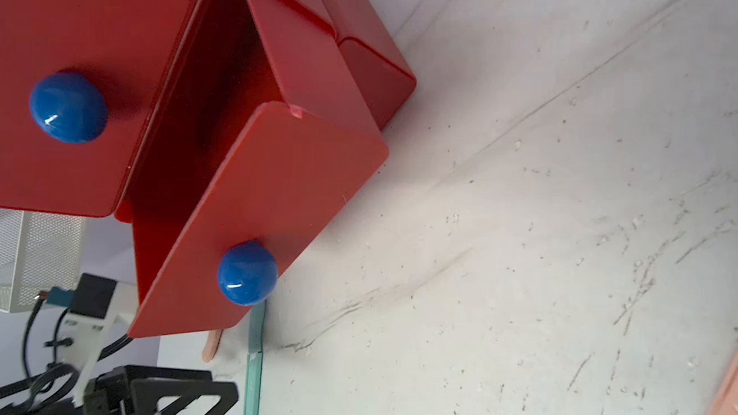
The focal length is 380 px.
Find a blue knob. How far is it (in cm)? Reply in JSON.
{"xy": [68, 105], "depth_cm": 17.7}
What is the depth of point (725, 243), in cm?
15.2
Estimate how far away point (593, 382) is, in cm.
18.0
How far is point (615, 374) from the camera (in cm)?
17.4
